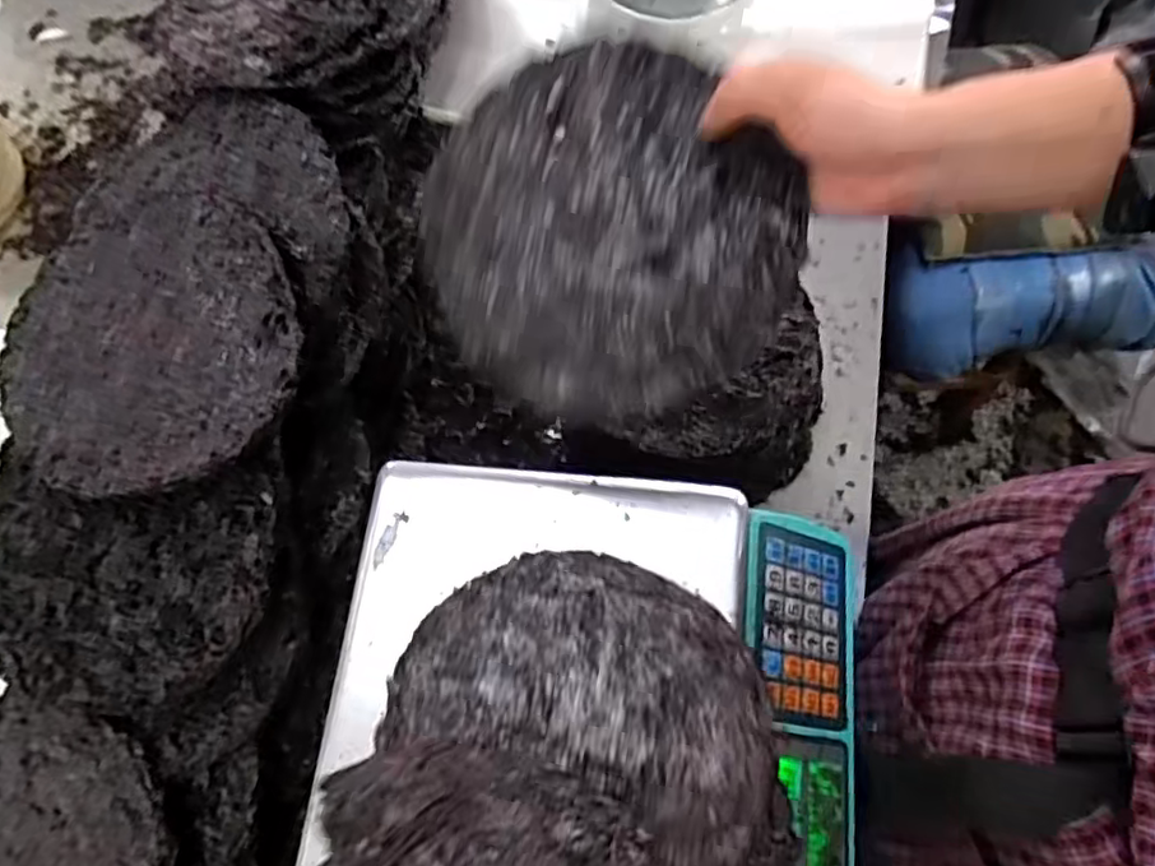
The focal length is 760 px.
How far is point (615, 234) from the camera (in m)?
0.399
